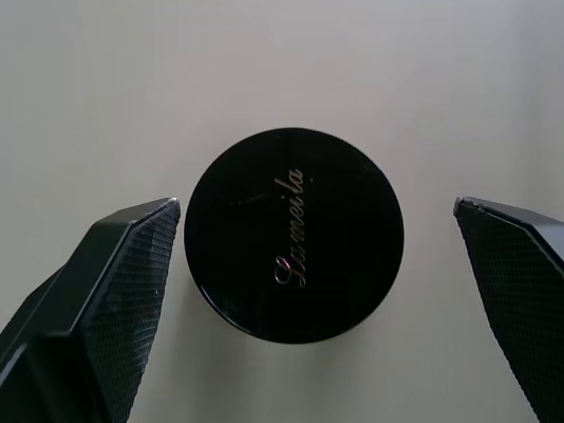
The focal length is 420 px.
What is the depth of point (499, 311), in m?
0.081
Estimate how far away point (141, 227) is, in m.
0.076
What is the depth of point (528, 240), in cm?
7.1
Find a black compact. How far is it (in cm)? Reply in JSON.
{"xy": [294, 222], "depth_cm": 9.2}
